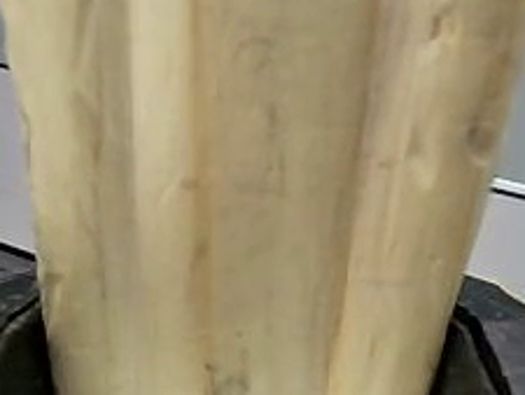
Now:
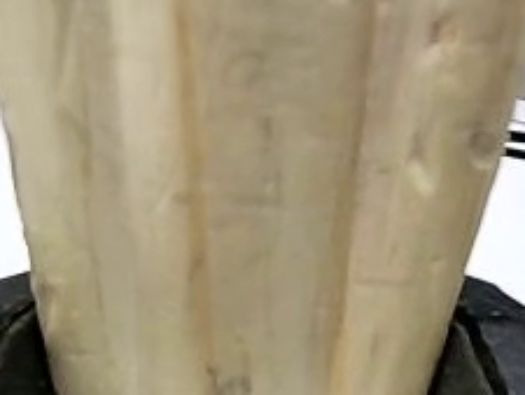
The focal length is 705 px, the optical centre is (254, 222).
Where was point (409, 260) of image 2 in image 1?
on the gripper
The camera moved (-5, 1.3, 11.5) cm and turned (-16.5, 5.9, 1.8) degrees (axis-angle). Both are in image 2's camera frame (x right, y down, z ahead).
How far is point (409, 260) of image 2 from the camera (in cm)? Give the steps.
Match in image 1: it moves with the camera, so can't triangulate
Depth by eye ≈ 6.3 cm
